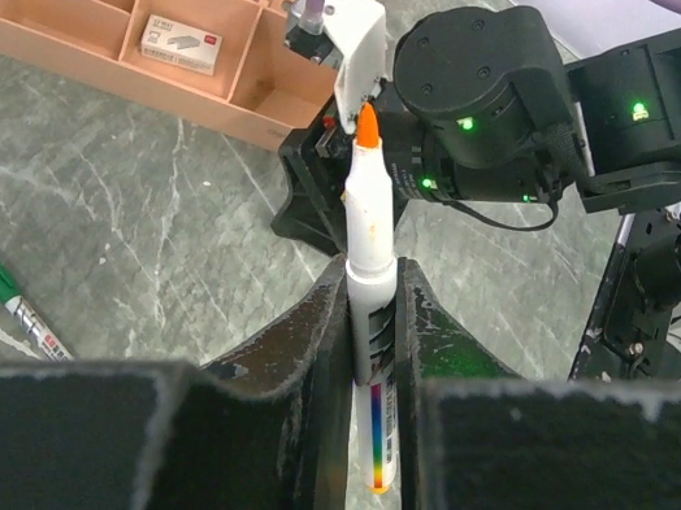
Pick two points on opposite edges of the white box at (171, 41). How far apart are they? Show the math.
Physical size: about 5.5 cm
Opposite edges: (143, 33), (217, 56)
Size in pixels = sqrt((217 - 143)^2 + (56 - 33)^2) = 77 px
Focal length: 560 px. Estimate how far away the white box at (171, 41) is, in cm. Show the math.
Distance from the camera = focal length * physical size / size in pixels = 560 * 5.5 / 77 = 40.0 cm
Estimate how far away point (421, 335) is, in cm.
9.0
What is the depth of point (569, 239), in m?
0.572
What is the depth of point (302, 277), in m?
0.436
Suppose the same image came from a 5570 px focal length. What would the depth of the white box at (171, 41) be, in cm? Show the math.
Distance from the camera = focal length * physical size / size in pixels = 5570 * 5.5 / 77 = 397.9 cm
